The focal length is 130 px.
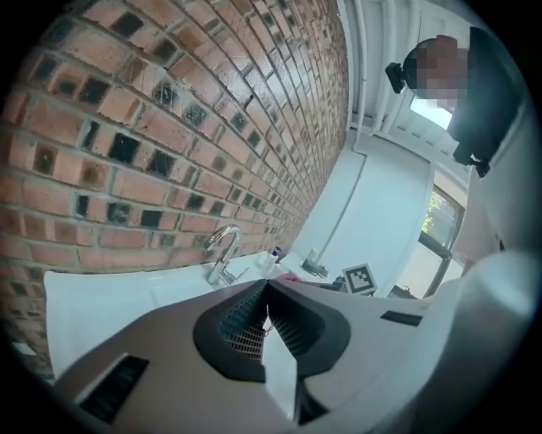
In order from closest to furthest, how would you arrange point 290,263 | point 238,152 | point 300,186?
point 238,152
point 300,186
point 290,263

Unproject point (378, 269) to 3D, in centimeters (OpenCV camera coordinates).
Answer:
(136.0, 69.0, 122.4)

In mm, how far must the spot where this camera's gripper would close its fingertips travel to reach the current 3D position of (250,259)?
662

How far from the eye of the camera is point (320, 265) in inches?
48.59

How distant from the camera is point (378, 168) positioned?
4.473 ft

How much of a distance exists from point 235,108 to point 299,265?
4.322 ft

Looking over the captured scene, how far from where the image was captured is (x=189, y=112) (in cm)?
19.0

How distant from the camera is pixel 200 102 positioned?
19.3 centimetres

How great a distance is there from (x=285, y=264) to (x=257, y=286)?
43.68 inches

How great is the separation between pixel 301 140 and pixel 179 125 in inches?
21.74

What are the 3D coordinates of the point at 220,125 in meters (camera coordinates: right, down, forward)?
(-0.114, -0.211, 0.258)

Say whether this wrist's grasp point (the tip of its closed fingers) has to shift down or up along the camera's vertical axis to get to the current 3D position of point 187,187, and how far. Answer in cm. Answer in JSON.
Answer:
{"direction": "up", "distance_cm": 11.6}

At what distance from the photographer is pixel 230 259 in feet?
1.92

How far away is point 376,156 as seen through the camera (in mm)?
1382

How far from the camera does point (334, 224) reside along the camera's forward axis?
4.956ft

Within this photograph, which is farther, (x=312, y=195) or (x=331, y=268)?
(x=331, y=268)

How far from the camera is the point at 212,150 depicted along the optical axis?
0.917 ft

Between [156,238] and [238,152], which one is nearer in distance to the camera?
[156,238]

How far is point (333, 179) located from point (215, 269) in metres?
1.72

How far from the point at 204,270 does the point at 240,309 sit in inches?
17.95

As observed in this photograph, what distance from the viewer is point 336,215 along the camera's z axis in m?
1.52

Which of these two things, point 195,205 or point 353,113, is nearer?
point 195,205

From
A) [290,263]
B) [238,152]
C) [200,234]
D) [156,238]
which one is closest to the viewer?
[156,238]

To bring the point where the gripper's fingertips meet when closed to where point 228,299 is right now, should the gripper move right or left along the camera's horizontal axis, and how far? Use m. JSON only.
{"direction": "left", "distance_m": 0.033}

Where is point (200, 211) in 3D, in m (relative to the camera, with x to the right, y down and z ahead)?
(-0.193, -0.006, 0.337)

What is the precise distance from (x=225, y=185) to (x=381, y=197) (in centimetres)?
184.0

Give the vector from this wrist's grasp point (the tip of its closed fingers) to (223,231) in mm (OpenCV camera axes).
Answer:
(-126, -6, 211)
